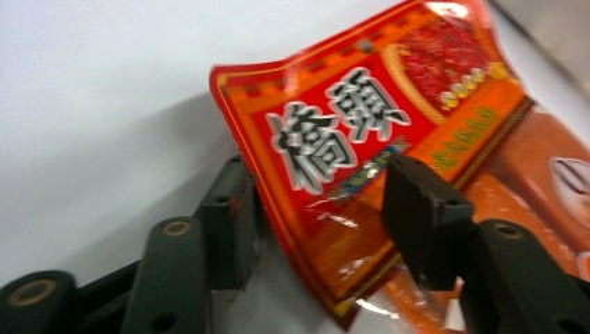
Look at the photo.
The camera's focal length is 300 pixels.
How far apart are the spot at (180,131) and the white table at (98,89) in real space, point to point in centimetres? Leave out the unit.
3.2

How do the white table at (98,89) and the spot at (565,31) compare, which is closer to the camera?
white table at (98,89)

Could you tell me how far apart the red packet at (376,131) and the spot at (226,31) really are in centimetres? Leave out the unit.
8.2

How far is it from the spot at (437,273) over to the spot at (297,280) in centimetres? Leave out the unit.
4.6

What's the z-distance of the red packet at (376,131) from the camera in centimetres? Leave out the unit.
12.3

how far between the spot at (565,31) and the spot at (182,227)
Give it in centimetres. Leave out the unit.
26.5

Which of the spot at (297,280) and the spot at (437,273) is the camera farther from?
spot at (297,280)

